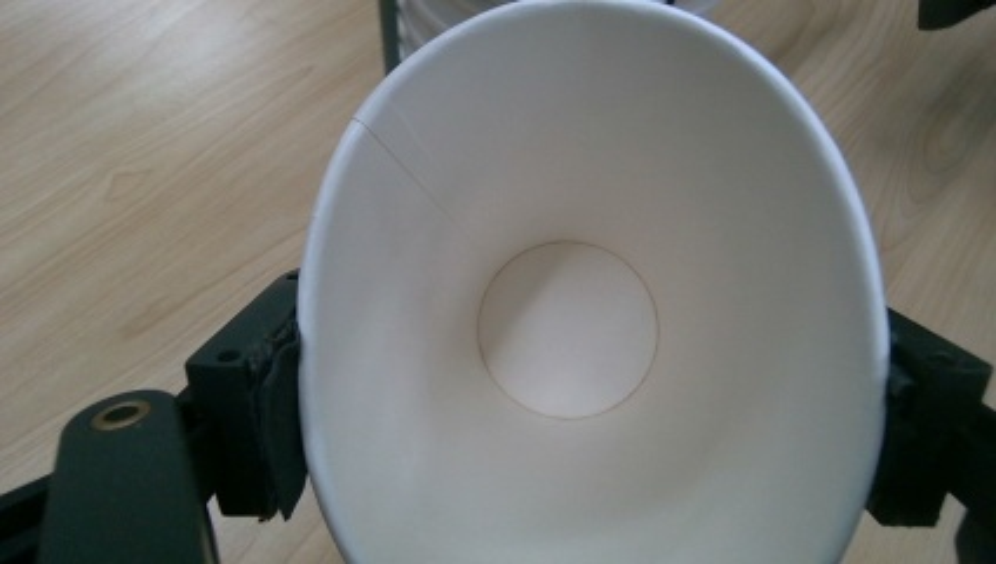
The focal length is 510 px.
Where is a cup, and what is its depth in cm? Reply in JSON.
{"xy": [564, 330], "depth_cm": 14.4}
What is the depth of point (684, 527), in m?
0.09
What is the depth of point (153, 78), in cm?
24.3
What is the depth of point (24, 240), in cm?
20.4
